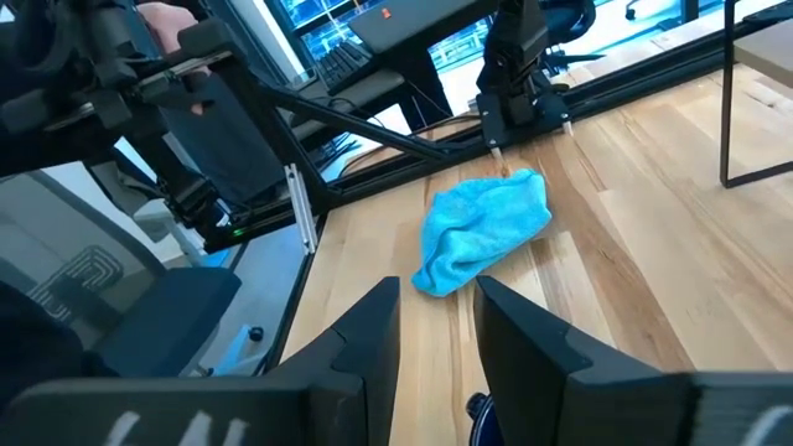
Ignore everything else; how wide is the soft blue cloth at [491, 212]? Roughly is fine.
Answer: around 0.17 metres
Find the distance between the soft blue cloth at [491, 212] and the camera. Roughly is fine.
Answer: around 0.47 metres
